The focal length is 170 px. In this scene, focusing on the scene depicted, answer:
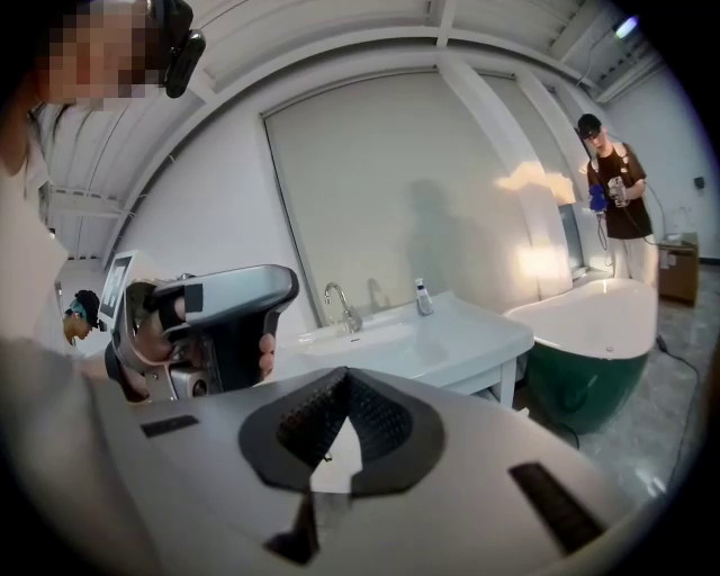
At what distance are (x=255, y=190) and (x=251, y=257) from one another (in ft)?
1.293

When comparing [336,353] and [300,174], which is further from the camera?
[300,174]

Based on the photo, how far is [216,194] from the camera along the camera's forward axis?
86.6cm

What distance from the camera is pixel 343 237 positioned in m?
0.944

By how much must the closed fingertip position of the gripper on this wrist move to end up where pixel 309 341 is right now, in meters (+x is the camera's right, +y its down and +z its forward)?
(-0.216, 0.218, 0.708)

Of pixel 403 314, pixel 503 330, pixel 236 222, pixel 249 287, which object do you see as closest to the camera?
pixel 249 287

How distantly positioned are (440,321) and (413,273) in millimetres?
367

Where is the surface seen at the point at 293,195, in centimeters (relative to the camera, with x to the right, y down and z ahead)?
(-38.5, -57.6, 95.6)

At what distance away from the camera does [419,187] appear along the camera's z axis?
86.7 cm

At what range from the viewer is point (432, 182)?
2.803 ft

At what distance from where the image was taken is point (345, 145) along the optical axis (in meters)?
0.889

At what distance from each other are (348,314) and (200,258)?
1094 mm

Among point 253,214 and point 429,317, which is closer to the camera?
point 429,317

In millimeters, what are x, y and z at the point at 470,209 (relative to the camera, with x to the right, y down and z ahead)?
(684, -457, 841)

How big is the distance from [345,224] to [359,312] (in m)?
0.508

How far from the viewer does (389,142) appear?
0.856 metres

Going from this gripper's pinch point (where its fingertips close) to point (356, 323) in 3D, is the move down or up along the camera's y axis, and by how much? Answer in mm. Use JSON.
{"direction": "down", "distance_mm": 104}

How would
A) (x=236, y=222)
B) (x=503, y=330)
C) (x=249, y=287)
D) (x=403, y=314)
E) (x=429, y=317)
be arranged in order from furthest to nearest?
(x=236, y=222)
(x=403, y=314)
(x=429, y=317)
(x=503, y=330)
(x=249, y=287)

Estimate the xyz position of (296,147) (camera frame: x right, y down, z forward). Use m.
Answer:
(-0.391, -0.938, 0.924)

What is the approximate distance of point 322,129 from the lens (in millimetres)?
893

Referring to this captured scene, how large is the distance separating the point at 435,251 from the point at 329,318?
72.9cm

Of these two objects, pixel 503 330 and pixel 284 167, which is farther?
pixel 284 167

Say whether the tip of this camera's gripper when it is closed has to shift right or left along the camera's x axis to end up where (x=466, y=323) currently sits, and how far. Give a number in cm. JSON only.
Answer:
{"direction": "right", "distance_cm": 37.6}

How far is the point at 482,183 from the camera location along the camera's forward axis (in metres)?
0.812

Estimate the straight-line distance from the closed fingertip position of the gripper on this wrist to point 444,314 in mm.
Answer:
671

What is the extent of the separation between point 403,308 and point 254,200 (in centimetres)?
100.8

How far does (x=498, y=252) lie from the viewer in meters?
0.841
